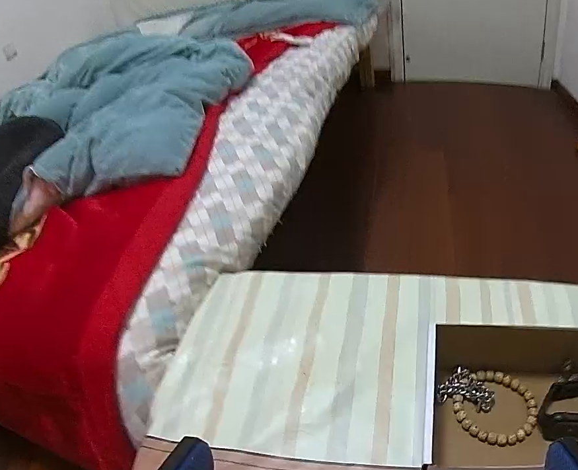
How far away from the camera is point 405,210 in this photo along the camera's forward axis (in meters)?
1.244

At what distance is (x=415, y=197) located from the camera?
128.5 cm

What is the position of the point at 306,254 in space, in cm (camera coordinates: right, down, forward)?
(5.0, 5.7, 117.4)

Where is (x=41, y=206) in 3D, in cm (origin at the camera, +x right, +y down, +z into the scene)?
(-48.9, -8.1, 69.2)

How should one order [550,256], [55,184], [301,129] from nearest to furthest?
1. [55,184]
2. [301,129]
3. [550,256]

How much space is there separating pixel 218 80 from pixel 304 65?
351mm

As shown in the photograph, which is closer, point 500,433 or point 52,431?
point 500,433

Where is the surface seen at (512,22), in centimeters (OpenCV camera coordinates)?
(110.9, -124.8, 176.6)

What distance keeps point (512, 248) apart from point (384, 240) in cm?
37.8

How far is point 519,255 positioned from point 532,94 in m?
1.396

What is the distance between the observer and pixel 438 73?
210.9cm

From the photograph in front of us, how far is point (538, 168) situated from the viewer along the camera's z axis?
1316mm

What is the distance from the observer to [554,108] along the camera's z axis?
1.719 m

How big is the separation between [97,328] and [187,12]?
6.992ft

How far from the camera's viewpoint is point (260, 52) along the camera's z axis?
119.8cm

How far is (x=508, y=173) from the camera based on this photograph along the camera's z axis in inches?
51.67

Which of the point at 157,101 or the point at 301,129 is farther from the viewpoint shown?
the point at 301,129

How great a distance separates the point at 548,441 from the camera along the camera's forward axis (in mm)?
256

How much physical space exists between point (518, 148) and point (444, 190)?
47.8 centimetres

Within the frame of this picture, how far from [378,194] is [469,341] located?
41.92 inches

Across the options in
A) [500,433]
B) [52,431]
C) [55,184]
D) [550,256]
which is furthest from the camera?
[550,256]

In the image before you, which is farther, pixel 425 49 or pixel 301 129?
pixel 425 49

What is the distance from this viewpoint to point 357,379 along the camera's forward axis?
35.5 centimetres
